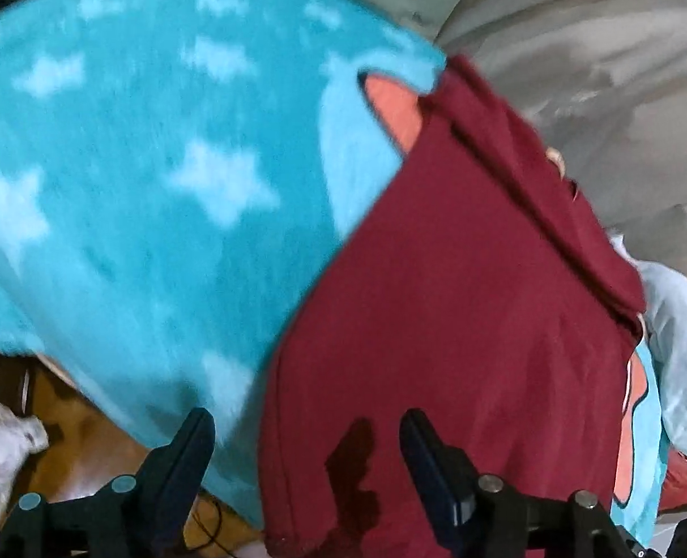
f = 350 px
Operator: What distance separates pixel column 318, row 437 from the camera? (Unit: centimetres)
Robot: 11.2 cm
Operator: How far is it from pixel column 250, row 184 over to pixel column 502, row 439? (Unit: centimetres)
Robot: 18.1 cm
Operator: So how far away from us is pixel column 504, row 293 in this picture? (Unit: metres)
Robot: 0.207 m
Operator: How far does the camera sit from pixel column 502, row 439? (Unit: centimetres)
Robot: 15.4 cm
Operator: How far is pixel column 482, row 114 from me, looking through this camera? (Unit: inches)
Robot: 10.0 in
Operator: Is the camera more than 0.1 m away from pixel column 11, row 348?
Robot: yep
